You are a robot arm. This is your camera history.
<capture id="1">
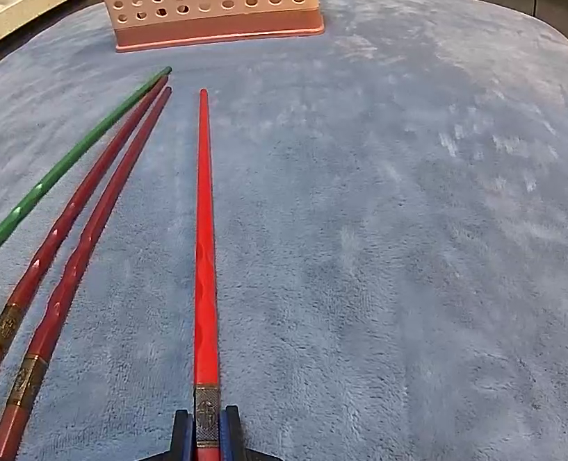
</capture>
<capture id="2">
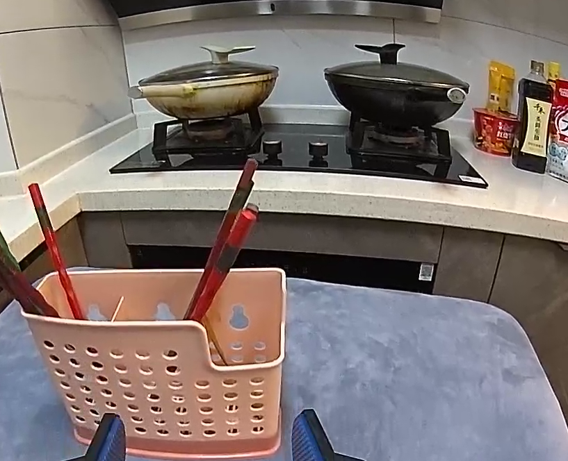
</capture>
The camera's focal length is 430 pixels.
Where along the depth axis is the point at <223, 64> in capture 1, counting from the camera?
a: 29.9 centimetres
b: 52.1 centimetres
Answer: a
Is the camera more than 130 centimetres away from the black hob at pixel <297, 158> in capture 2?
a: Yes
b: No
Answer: b
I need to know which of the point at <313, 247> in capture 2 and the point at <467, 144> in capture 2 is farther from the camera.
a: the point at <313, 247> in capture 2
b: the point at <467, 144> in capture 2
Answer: b
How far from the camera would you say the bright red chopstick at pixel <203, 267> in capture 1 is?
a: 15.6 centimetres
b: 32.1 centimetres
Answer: a
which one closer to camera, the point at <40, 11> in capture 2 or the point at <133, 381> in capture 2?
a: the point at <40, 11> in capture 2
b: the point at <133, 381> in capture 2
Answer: b
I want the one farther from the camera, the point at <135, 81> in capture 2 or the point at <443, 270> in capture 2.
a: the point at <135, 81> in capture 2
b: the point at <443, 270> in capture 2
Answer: a
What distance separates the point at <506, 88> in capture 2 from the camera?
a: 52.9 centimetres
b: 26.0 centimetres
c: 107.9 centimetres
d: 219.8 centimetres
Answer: c
